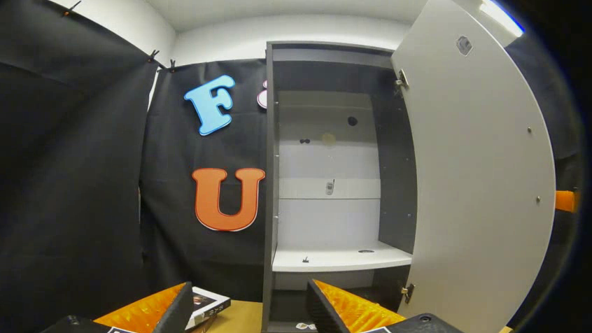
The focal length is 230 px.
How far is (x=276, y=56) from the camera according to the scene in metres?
0.527

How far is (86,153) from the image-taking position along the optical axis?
1.832 ft

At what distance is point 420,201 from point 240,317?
68.6 cm

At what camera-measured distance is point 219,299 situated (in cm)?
54.0

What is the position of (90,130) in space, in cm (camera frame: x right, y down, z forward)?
(-76.6, -18.7, 57.9)

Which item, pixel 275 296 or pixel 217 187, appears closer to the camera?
pixel 275 296

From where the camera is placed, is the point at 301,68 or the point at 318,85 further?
the point at 318,85

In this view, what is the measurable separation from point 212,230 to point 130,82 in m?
0.868

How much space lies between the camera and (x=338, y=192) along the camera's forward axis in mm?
686

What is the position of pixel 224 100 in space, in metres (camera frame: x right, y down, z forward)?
(-0.327, -0.365, 0.986)

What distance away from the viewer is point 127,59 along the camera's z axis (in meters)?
0.721

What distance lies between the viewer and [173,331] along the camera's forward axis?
0.239 ft

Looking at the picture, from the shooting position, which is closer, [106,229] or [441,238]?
[441,238]

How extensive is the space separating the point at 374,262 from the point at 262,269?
0.513 metres

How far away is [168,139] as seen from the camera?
0.880m

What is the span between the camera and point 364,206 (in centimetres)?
68.2

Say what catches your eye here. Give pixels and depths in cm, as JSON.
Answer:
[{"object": "cabinet", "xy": [334, 192], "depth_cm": 68.6}]

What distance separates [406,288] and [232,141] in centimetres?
86.6
